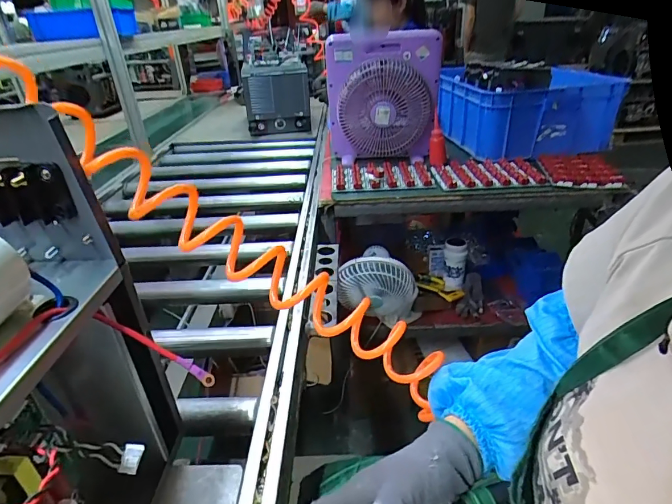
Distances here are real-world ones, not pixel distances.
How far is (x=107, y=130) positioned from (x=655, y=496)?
232.9 cm

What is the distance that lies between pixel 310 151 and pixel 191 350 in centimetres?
105.9

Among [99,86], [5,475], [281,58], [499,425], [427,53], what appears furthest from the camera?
[99,86]

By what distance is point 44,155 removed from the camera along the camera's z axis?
13.49 inches

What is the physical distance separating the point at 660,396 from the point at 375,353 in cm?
24.0

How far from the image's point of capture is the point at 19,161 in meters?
0.35

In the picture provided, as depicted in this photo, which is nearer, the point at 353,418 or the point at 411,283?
the point at 411,283

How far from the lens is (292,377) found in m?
0.60

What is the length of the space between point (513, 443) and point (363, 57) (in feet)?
3.13

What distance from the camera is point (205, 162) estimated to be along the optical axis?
1508 mm

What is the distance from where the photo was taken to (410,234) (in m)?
1.61

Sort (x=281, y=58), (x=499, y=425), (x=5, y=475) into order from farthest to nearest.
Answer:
(x=281, y=58) > (x=499, y=425) > (x=5, y=475)

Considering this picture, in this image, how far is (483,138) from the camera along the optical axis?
1.15 metres

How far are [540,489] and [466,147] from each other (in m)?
1.10

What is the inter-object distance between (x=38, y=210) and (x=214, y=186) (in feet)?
3.16

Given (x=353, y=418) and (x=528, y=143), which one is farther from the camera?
(x=353, y=418)

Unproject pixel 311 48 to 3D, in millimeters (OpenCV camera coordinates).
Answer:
(-134, -1103, 2283)

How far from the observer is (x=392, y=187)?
1.07 metres

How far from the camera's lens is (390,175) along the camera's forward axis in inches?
43.46

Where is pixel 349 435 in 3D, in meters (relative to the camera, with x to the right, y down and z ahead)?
(0.044, 0.574, 1.320)

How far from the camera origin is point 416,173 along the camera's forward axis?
3.635ft

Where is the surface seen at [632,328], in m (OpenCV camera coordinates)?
(0.162, 0.042, 0.230)

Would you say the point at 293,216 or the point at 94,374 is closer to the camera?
the point at 94,374
